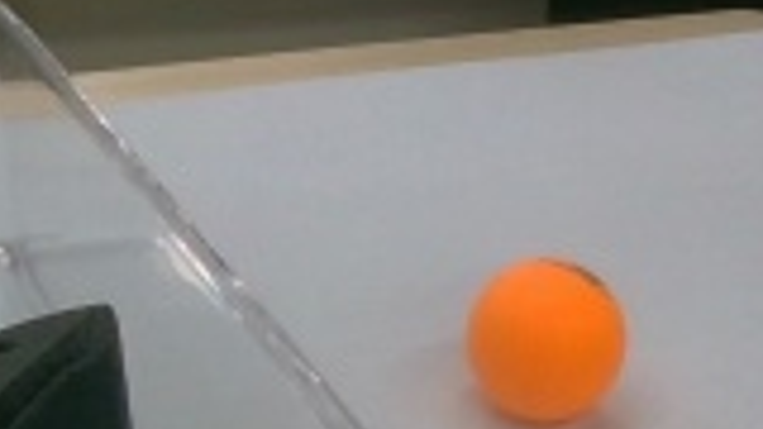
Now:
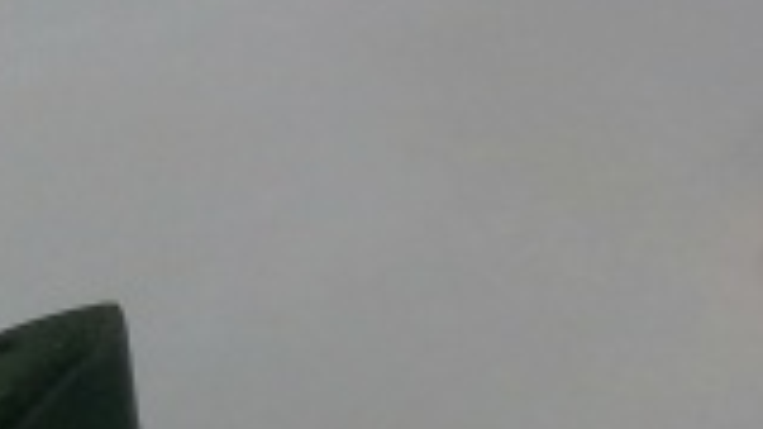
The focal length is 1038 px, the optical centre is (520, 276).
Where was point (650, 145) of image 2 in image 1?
out of view
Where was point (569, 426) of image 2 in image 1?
out of view
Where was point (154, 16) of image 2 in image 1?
[700, 124]
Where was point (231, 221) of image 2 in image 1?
out of view
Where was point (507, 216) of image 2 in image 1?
out of view
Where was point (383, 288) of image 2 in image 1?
out of view
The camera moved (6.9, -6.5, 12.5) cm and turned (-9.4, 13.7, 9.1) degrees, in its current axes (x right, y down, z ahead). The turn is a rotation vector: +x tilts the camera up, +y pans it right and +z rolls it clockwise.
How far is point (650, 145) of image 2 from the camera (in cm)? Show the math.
Same point in image 1: out of view, so can't triangulate
Estimated depth ~ 29.7 cm
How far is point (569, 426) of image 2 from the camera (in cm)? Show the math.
Same point in image 1: out of view, so can't triangulate
Estimated depth ~ 20.4 cm
